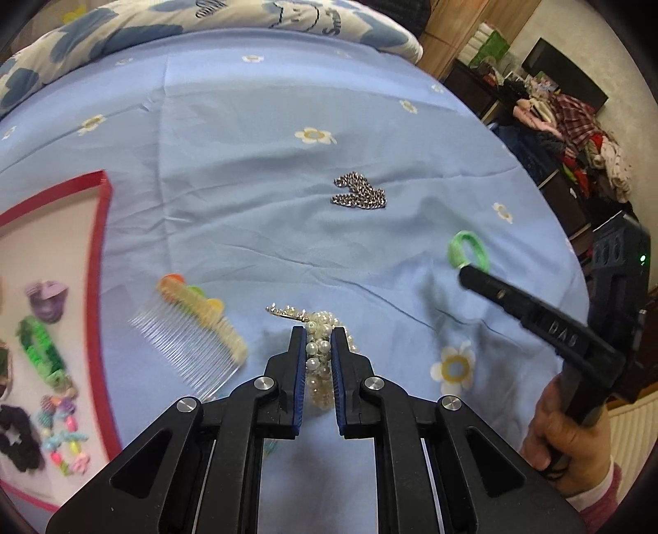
The point at column 395, row 235 is how far from the red-rimmed tray at column 101, row 230?
A) 250.2 centimetres
B) 57.4 centimetres
C) 119.8 centimetres
D) 27.5 centimetres
D) 27.5 centimetres

The point at column 274, row 277 is how far from the point at column 273, row 457?
A) 13.0 centimetres
B) 28.4 centimetres
A) 13.0 centimetres

The point at column 483, row 392 is how far from the point at column 448, row 275?
A) 2.8 centimetres
B) 12.4 centimetres
C) 5.9 centimetres
B) 12.4 centimetres

The point at column 214, row 247 is how far from the point at column 204, row 176?
A) 17.4 centimetres
B) 8.2 centimetres
B) 8.2 centimetres

Which sits further from the lens, the red-rimmed tray at column 101, row 230 or the point at column 448, row 275?
A) the red-rimmed tray at column 101, row 230
B) the point at column 448, row 275
B) the point at column 448, row 275

